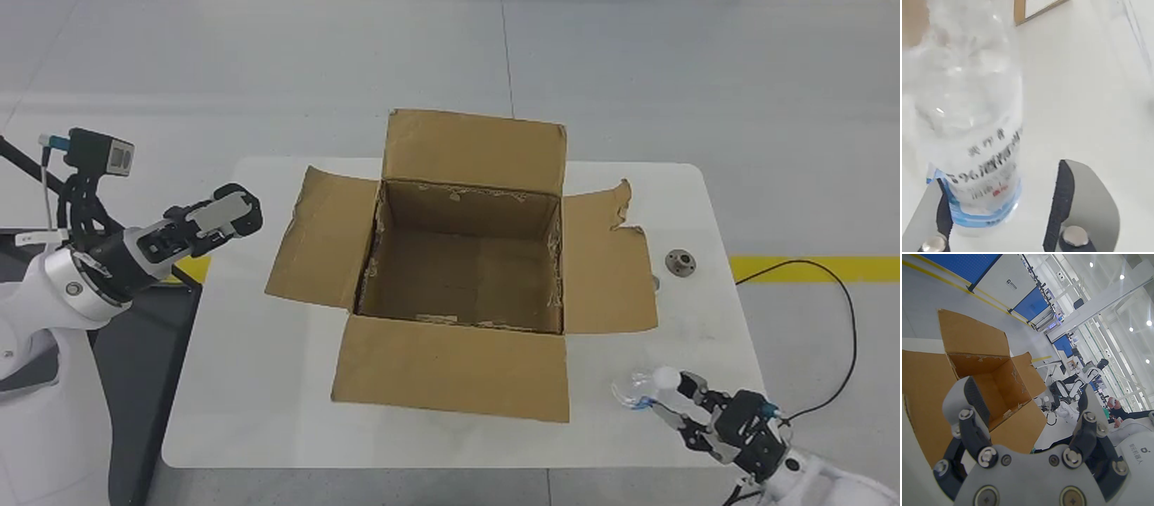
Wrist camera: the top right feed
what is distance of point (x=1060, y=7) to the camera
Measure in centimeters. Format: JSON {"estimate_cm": 36.5}
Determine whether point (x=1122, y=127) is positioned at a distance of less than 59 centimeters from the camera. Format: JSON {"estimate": true}
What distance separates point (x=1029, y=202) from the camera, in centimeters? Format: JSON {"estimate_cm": 19.1}
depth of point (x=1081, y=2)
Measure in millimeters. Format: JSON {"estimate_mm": 376}
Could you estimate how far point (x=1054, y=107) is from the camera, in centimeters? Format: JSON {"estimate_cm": 25.3}
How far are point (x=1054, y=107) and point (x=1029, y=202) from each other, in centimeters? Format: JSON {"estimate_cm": 10.0}
